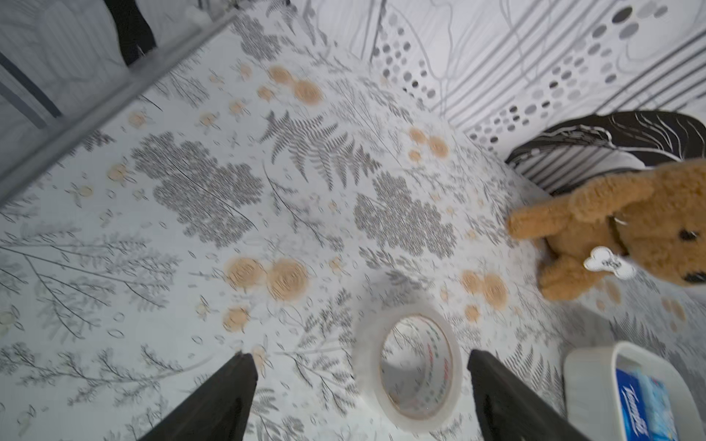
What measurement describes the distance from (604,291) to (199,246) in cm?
63.0

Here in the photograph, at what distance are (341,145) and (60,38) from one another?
0.286m

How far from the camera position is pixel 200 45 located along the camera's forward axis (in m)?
0.309

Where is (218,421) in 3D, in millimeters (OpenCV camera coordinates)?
(-40, 55, 74)

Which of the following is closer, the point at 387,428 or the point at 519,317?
the point at 387,428

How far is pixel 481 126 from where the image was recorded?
0.440 metres

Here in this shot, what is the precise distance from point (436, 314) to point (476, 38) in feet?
1.161

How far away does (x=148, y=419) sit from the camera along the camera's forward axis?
185 millimetres

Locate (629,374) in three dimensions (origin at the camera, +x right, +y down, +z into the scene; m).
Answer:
(0.338, 0.176, 0.296)

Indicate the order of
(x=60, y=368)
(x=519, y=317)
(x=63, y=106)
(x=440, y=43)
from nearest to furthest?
1. (x=60, y=368)
2. (x=63, y=106)
3. (x=519, y=317)
4. (x=440, y=43)

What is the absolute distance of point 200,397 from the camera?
70mm

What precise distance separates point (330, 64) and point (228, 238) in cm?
28.8

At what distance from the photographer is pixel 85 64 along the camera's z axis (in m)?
0.272

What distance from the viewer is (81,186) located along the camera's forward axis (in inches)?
8.60

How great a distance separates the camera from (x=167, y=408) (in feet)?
0.623

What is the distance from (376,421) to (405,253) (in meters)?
0.166

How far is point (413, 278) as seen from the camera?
305 mm

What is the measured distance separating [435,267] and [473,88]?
0.278m

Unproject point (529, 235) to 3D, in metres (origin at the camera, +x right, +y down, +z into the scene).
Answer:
(0.272, 0.022, 0.380)

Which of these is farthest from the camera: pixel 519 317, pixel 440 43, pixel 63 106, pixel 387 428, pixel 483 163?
pixel 483 163

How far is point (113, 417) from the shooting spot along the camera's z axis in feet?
0.588

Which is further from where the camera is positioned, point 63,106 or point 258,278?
point 63,106

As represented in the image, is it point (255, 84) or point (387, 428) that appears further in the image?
point (255, 84)
